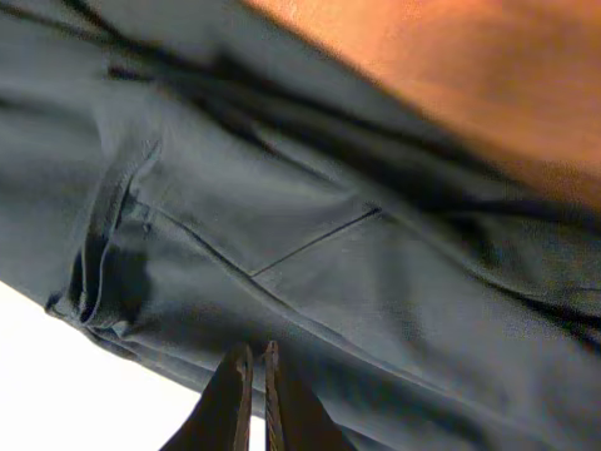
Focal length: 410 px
Q1. Distance of pixel (x=259, y=124) from the lens in millimetres? Reply in plain English.
A1. It's roughly 167 mm from the lens.

Q2. Pixel (x=244, y=26) is how far from the camera in millimetres? Reply in plain English.
A2. I'd say 168 mm.

Q3. depth from camera for pixel (x=102, y=422)
[millimetres] Reply in plain English.
A3. Maybe 230 mm.

Q4. distance from camera to pixel (x=284, y=313) in millimetres? Reply in plain English.
A4. 186 mm.

Q5. What is the depth value of pixel (x=587, y=421) in millimetres? Reply in plain English.
A5. 180 mm or so.

Q6. Could you estimate how far pixel (x=490, y=217) is from the camera in millimetres? Reply in plain English.
A6. 170 mm, roughly.

Q7. Could you estimate how far pixel (x=178, y=313) is from the camera in millimetres? Reply in plain English.
A7. Its depth is about 189 mm.

